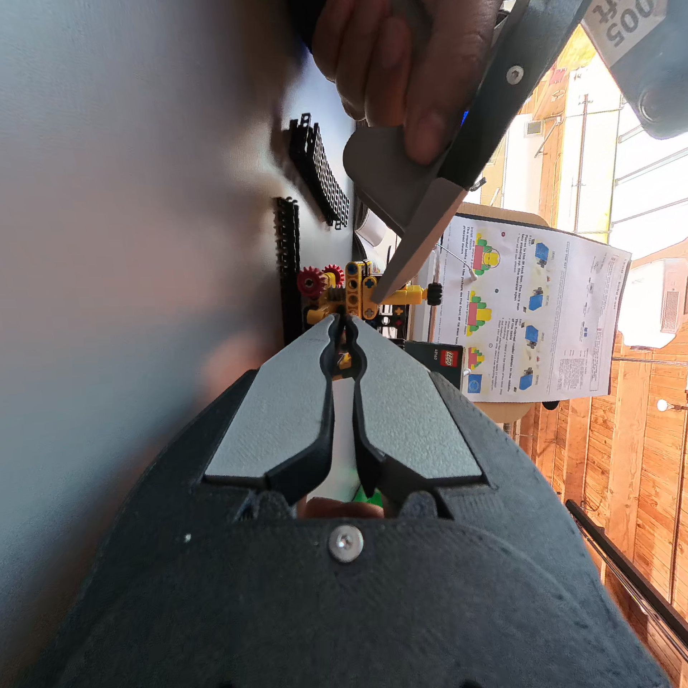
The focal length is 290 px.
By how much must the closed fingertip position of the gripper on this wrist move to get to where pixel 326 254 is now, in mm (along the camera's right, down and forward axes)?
(-12, -52, 61)

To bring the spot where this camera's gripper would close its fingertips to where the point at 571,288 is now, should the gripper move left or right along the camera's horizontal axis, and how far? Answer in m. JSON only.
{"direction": "right", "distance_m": 0.393}

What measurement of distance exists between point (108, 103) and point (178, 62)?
0.03 metres

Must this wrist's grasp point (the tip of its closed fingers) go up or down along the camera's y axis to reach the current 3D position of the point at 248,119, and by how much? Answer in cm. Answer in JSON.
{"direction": "up", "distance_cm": 7.7}

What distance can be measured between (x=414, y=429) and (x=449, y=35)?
0.14 m

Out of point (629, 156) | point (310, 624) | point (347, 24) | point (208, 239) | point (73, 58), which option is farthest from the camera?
point (629, 156)

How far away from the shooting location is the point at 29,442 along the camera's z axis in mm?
59

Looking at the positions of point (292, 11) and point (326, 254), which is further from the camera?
point (326, 254)

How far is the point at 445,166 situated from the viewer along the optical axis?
118mm

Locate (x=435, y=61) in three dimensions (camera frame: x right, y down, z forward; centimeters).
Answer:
(3.4, -10.5, 10.8)

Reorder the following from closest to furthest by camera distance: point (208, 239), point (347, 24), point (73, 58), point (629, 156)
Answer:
point (73, 58)
point (208, 239)
point (347, 24)
point (629, 156)

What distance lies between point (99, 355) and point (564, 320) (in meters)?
0.62

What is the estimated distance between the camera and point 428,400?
0.08 m

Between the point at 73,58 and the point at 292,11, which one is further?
the point at 292,11

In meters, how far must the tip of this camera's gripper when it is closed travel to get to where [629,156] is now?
7.15

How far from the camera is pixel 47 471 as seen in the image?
63 millimetres

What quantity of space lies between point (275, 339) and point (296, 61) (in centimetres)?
14.5

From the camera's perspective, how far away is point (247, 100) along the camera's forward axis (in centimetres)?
11.6

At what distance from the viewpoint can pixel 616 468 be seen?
3635 mm

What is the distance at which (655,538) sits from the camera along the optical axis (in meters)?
3.23

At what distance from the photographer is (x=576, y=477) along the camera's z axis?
4.54 m

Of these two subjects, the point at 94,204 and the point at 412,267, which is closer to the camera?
the point at 94,204

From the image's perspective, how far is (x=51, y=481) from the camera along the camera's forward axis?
0.208 ft

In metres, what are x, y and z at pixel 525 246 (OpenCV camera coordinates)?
(0.289, -0.155, 0.458)

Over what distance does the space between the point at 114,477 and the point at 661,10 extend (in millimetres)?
253

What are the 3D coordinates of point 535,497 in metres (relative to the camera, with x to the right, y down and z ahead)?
(0.040, 0.032, 0.061)

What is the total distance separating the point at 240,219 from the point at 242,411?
80mm
